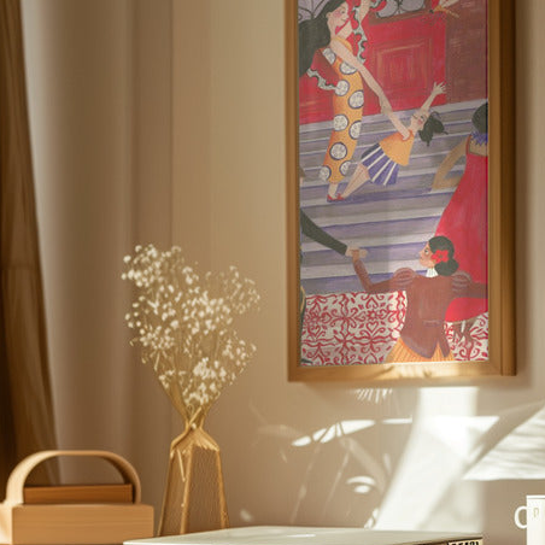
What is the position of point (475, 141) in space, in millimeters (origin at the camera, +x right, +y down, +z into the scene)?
(302, -194, 2399)

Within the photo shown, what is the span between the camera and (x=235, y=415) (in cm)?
262

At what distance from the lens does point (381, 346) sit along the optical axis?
8.06ft

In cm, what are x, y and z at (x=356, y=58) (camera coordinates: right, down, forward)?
(13, -34, 253)

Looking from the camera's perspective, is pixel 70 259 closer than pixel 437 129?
No

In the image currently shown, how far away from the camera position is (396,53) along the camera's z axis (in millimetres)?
2480

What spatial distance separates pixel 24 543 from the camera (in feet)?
7.58

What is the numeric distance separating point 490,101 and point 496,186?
129 millimetres

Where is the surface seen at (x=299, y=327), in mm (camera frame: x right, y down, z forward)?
(44, 89, 2544)

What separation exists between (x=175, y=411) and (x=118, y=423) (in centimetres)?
12

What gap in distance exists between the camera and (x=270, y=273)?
261cm

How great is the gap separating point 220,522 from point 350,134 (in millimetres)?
646

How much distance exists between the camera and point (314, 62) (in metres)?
2.57

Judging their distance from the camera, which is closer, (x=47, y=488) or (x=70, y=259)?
(x=47, y=488)

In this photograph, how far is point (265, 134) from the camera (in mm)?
2640

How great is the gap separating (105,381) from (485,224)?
786 millimetres

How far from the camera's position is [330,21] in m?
2.56

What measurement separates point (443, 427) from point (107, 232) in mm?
756

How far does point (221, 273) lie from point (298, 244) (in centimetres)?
18

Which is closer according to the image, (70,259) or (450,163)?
(450,163)

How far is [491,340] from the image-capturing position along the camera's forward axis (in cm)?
235
